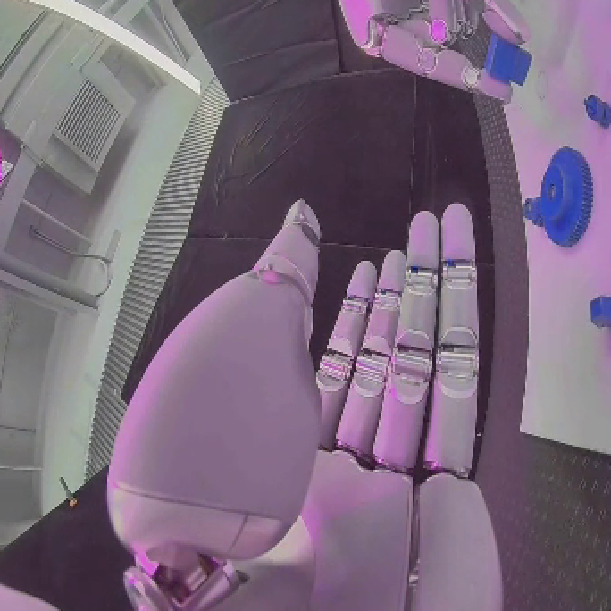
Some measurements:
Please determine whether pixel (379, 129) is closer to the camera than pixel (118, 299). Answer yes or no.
yes
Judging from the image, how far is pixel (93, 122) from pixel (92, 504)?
About 7.5 feet, straight-line.
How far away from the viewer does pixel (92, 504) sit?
The depth is 1.5 feet.
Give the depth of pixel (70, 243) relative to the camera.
5.1 feet from the camera.
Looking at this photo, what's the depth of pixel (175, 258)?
The camera is 3.8 feet from pixel (175, 258).
